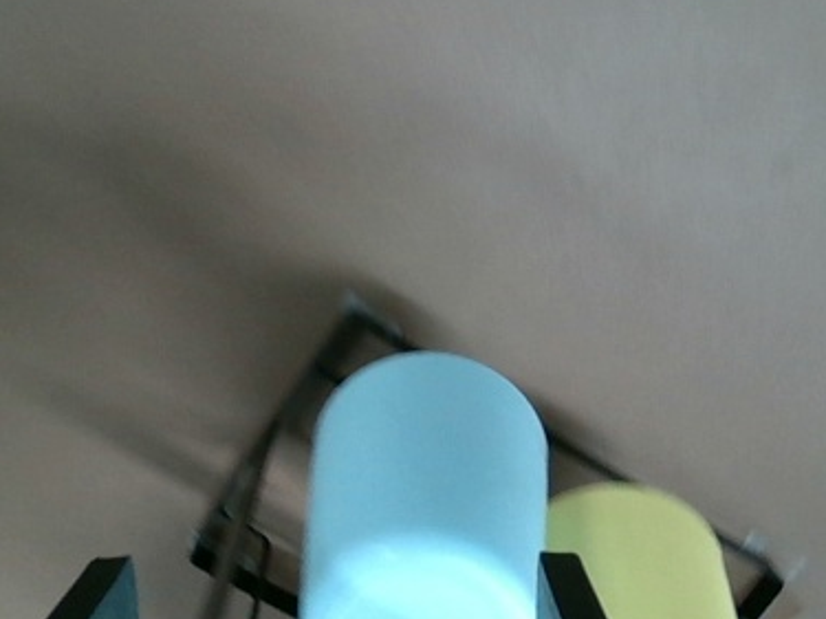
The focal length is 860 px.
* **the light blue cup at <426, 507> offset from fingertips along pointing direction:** 4.9 centimetres
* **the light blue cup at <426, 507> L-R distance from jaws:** right: 1.9 centimetres
